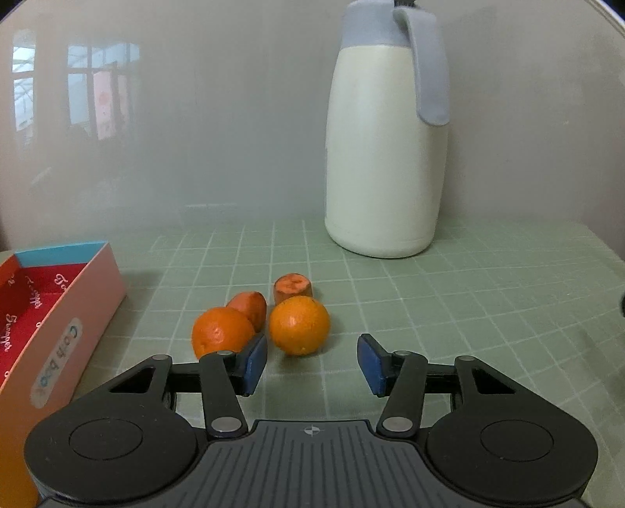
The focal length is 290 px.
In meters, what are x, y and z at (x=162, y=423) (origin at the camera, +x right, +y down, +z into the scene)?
(-0.036, 0.036, 0.056)

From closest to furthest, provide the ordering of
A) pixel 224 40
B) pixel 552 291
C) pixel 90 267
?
1. pixel 90 267
2. pixel 552 291
3. pixel 224 40

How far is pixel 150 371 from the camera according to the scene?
8.3cm

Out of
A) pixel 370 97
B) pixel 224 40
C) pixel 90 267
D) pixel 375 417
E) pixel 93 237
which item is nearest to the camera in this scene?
pixel 375 417

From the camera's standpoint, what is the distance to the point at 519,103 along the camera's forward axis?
31.0 cm

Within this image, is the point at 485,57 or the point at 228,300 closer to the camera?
the point at 228,300

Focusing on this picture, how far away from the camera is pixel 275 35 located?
27.2 centimetres

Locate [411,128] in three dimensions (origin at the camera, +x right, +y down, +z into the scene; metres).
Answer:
(0.085, -0.121, 0.219)

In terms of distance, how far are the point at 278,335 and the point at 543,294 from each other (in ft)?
0.882

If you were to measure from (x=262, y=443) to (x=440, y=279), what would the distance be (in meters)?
0.248

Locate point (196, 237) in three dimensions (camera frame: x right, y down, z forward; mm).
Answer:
(-142, -40, 338)

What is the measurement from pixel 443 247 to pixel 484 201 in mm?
167

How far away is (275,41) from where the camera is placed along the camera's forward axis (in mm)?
276

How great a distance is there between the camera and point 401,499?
0.125ft

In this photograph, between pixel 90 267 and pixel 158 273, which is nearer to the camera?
pixel 90 267

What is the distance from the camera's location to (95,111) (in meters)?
0.290

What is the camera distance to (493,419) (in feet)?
0.182

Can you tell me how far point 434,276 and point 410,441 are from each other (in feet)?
0.763

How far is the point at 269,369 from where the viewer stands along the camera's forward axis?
179 millimetres

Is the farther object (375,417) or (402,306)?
(402,306)

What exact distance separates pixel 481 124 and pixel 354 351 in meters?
0.370

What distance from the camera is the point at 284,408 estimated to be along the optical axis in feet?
0.509

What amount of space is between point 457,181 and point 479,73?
6.81 inches
